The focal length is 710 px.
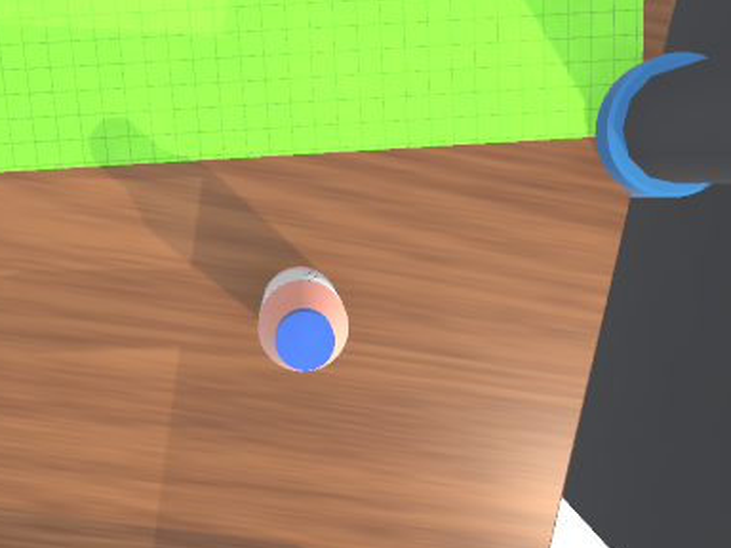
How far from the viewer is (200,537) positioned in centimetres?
48.6

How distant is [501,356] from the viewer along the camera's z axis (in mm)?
497

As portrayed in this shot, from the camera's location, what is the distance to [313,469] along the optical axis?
1.608 ft

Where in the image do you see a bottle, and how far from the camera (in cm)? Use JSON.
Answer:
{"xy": [301, 320], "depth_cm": 34.9}

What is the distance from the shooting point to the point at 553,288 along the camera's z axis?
496mm

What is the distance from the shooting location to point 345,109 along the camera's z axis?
0.467 meters

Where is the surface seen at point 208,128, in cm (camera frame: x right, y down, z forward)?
(-10.2, -9.4, 45.8)

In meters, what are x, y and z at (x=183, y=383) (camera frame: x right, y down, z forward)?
(-0.125, 0.075, 0.473)

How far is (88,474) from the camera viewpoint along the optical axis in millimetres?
472

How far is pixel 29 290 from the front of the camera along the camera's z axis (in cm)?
45.5

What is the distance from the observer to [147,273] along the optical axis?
1.519ft
